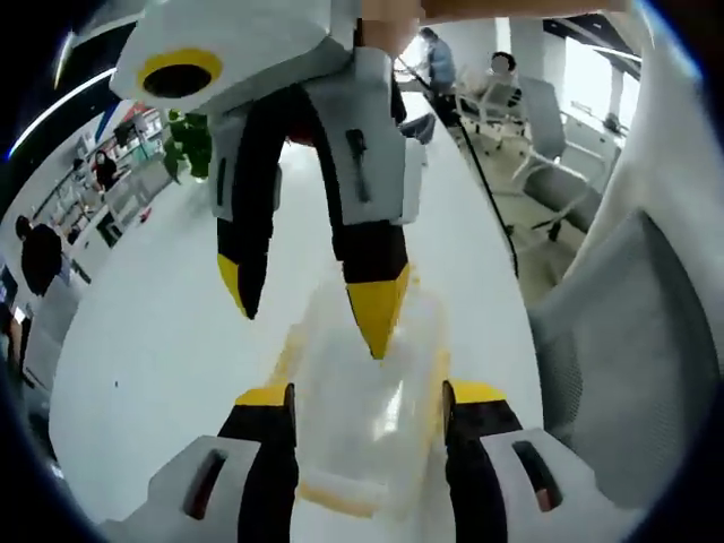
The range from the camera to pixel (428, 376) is 20.6 centimeters.
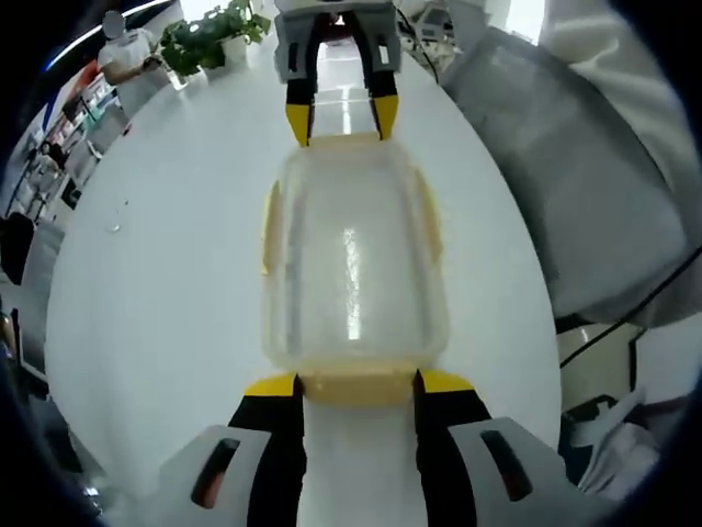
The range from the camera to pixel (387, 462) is 12.6 centimeters.
